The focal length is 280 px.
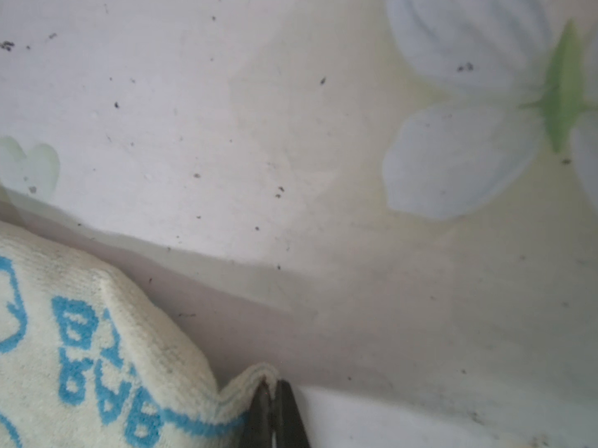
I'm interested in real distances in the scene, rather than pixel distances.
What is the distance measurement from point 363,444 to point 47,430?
134 mm

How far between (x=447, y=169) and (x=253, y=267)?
6.9cm

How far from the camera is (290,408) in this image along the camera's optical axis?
0.251 ft

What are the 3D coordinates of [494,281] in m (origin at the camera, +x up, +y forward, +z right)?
(-0.017, 0.091, 0.060)

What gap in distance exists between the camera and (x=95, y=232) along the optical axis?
105mm

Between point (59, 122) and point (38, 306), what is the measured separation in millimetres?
68

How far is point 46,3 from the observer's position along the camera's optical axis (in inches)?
3.95

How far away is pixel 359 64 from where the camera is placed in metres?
0.091

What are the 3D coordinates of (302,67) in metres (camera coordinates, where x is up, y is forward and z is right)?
(0.047, 0.093, 0.001)

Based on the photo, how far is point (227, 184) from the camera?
0.098 metres

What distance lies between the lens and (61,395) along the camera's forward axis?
0.104 meters

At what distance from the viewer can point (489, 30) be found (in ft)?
0.284

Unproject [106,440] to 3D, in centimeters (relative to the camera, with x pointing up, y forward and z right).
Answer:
(-8.3, 10.3, -7.9)

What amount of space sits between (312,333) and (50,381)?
112 mm

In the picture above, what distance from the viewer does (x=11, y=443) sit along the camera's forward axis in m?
0.111

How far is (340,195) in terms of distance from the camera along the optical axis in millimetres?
94

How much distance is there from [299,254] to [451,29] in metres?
0.077
